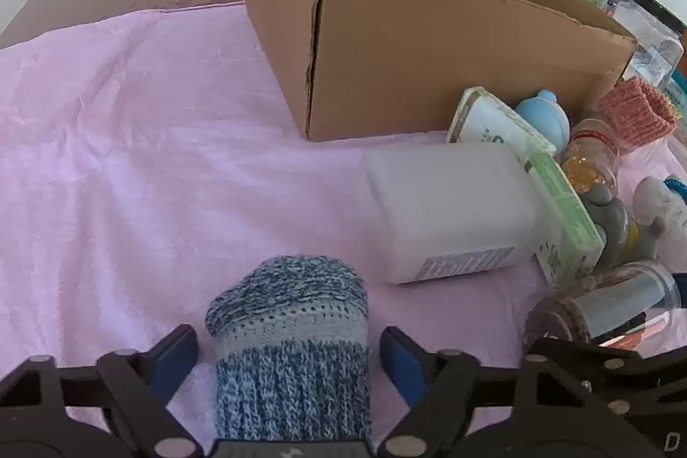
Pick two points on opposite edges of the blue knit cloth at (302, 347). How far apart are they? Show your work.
True size ≈ 5.0 cm
Edges: (217, 350), (367, 346)
Apparent size = √((367 - 217)² + (350 - 346)²) = 150 px
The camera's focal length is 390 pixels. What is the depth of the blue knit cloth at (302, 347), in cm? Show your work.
Distance from the camera = focal length · true size / apparent size = 390 · 5.0 / 150 = 13.0 cm
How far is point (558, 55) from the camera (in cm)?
19.5
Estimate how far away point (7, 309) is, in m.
0.153
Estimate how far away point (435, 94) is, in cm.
21.2
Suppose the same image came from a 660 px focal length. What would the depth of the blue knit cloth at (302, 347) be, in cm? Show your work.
Distance from the camera = focal length · true size / apparent size = 660 · 5.0 / 150 = 22.0 cm
